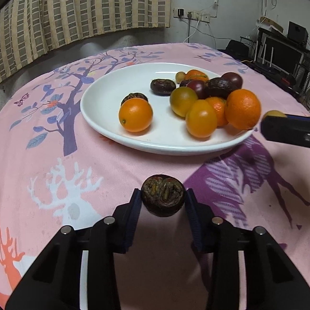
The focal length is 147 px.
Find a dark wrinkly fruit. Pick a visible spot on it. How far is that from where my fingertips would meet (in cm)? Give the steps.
Where the fingertips would meet: at (162, 195), depth: about 13.1 cm
Dark wrinkly fruit: at (163, 198), depth: about 10.9 cm
Forward = object depth - fingertip depth = 10.9 - 13.1 = -2.2 cm
Right of the fingertips: about 0.1 cm
Down from the fingertips: about -0.3 cm
Straight-line distance = sqrt(forward^2 + right^2 + down^2) = sqrt((-2.2)^2 + 0.1^2 + (-0.3)^2) = 2.2 cm
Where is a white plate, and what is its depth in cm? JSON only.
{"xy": [107, 100], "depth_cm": 20.7}
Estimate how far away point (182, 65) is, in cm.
27.0
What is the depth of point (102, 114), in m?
0.180
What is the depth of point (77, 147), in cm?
15.9
